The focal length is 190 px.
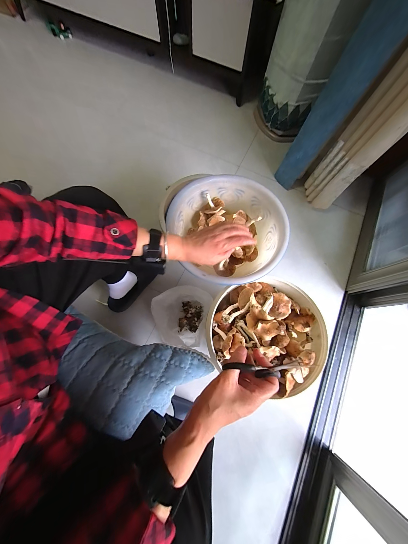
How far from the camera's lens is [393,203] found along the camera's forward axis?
81.0 cm

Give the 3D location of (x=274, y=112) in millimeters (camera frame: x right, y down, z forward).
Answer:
(360, -818, 988)

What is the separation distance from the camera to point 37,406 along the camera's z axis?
0.854ft

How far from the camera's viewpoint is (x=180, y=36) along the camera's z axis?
117.1cm

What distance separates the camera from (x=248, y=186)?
1.890 feet

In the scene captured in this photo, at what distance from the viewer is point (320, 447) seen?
25.87 inches

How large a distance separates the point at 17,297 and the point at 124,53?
7.271ft

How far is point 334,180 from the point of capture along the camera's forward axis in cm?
79.7

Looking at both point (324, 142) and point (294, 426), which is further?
point (324, 142)

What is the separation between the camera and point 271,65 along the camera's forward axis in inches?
35.70

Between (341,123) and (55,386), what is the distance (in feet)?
3.722

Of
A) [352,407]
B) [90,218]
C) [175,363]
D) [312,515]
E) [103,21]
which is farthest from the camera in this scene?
[103,21]

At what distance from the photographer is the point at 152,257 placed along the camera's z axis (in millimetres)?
387

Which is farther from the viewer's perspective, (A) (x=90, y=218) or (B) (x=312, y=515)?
(B) (x=312, y=515)

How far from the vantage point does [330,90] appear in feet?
2.076

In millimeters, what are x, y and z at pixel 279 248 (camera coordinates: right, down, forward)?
(200, -62, 513)

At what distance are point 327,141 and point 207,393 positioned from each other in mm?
1010

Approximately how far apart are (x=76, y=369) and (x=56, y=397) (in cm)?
5.7

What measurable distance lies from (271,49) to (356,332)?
1.335m

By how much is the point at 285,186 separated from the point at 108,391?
1092 millimetres

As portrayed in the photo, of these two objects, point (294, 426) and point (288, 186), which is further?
point (288, 186)

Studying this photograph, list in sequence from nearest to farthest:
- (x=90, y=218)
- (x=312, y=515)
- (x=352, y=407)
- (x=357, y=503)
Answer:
(x=90, y=218) < (x=357, y=503) < (x=312, y=515) < (x=352, y=407)

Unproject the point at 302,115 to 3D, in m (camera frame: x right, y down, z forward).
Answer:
(0.485, -0.770, 0.954)
